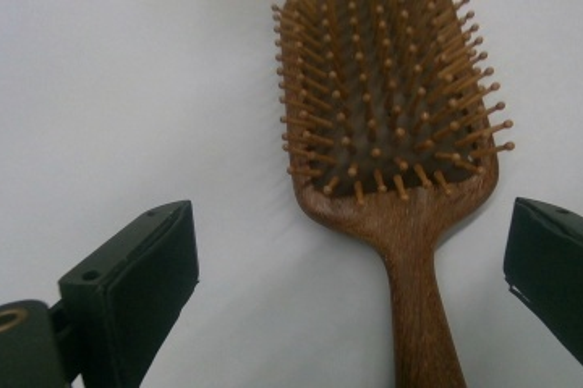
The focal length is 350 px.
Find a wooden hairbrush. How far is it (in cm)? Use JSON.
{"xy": [391, 149], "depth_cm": 14.0}
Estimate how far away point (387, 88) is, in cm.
14.8
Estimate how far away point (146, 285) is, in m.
0.070
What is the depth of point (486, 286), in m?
0.135
